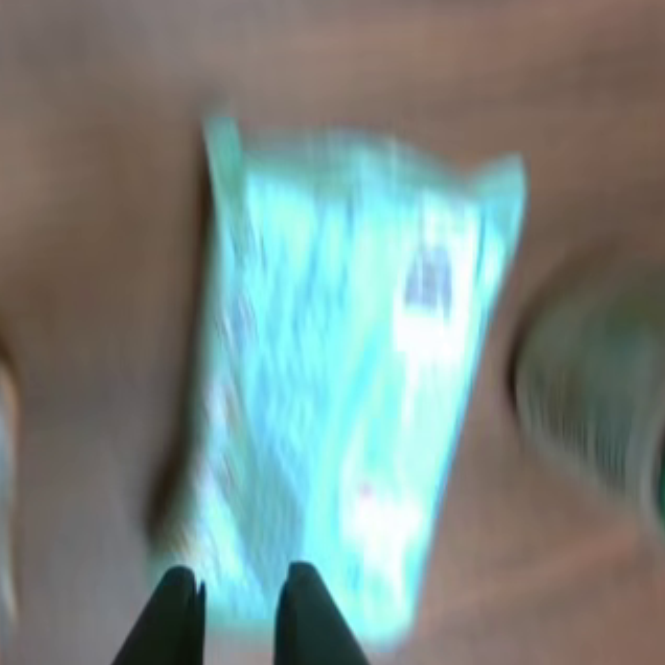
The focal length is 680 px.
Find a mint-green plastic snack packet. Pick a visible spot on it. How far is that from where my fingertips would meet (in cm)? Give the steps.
Where the fingertips would meet: pixel (225, 601), depth ≈ 9.5 cm
Mint-green plastic snack packet: pixel (362, 237), depth ≈ 15.2 cm
Forward = object depth - fingertip depth = 15.2 - 9.5 = 5.7 cm
Right of the fingertips ≈ 3.0 cm
Down from the fingertips ≈ -6.1 cm
Straight-line distance = √(forward² + right² + down²) = √(5.7² + 3.0² + (-6.1)²) = 8.9 cm
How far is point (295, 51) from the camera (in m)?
0.162
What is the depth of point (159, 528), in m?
0.193
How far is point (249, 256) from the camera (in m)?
0.154
